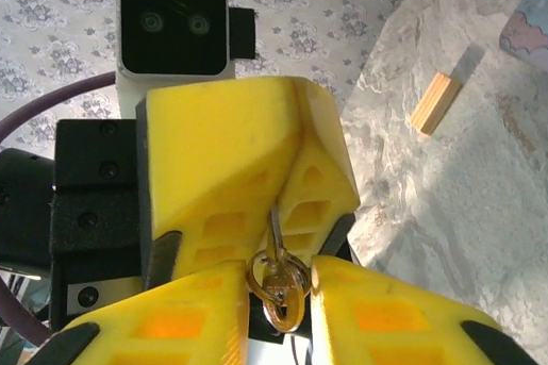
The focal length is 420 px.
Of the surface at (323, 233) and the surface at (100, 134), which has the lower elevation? The surface at (323, 233)
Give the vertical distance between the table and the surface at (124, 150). 10 inches
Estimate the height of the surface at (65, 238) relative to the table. 10 inches
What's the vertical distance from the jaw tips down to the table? 8 inches
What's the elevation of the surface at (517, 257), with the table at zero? 0 inches
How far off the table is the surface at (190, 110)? 10 inches
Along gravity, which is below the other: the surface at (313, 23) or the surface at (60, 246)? The surface at (313, 23)
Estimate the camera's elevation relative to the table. 10 inches
